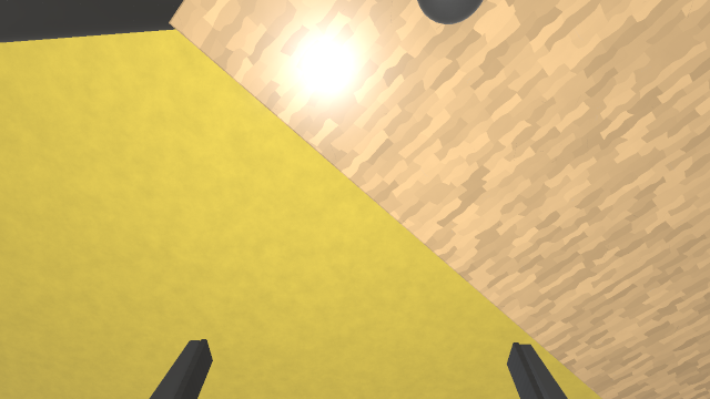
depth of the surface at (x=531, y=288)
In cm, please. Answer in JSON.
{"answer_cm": 55.4}
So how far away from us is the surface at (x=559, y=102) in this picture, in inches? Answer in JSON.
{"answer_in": 16.9}
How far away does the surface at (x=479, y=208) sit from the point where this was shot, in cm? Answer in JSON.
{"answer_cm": 49.2}
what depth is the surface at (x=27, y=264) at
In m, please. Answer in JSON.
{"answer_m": 1.340}
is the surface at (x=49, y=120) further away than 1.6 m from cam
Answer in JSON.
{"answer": false}
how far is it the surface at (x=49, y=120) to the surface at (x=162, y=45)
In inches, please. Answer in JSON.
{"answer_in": 17.4}
